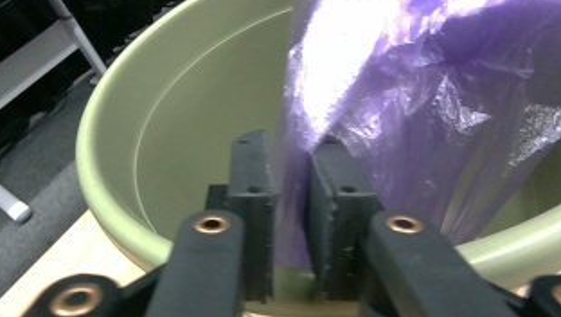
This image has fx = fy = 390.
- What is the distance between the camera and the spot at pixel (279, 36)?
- Around 0.253 meters.
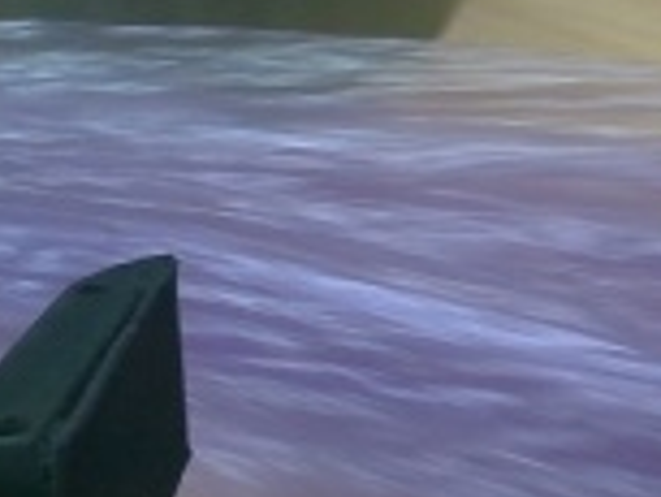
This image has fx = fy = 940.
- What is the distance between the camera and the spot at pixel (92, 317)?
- Around 0.085 meters.
